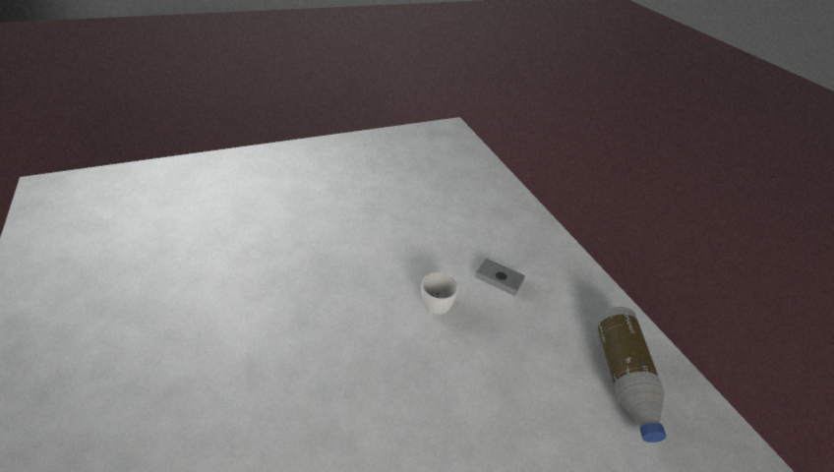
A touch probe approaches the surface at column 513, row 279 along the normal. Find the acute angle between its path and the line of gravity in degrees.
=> 0
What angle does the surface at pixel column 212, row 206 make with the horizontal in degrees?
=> 0
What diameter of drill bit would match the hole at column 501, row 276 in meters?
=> 0.02
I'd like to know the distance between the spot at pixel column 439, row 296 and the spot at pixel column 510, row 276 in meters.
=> 0.14
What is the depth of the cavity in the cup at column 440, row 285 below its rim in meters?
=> 0.04
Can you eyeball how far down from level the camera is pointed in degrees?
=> 42
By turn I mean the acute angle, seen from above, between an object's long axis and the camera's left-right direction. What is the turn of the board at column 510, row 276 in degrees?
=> 31
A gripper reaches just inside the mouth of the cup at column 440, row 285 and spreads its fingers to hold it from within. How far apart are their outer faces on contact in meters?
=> 0.06
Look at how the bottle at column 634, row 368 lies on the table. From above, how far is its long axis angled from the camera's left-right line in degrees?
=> 87
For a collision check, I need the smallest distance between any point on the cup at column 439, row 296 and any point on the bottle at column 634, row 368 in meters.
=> 0.23
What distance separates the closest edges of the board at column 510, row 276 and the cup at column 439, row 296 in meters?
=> 0.07
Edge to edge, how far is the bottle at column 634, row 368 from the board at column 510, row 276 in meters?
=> 0.14
